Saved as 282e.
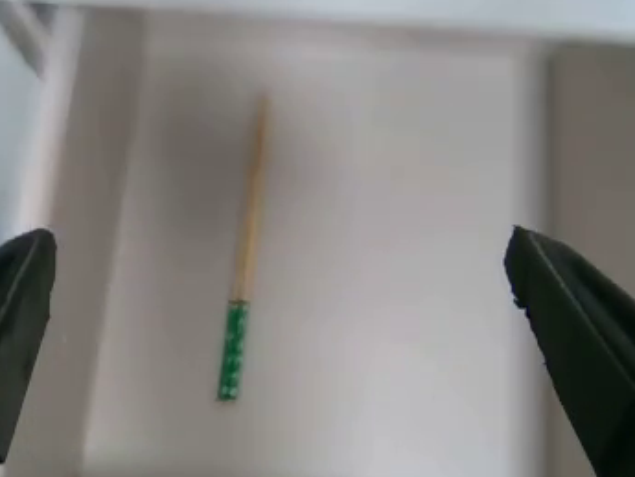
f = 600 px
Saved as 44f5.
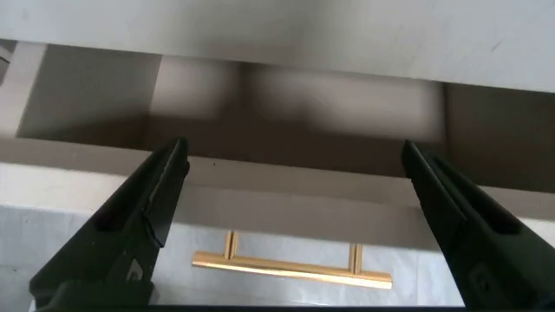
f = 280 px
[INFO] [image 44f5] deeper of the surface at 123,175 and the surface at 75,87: surface at 75,87
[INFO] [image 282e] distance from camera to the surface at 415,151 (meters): 0.491
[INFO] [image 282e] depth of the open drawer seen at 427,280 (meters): 0.479
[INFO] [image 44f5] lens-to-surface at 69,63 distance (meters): 0.196
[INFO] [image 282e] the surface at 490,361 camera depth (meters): 0.470
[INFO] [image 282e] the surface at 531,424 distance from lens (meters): 0.460
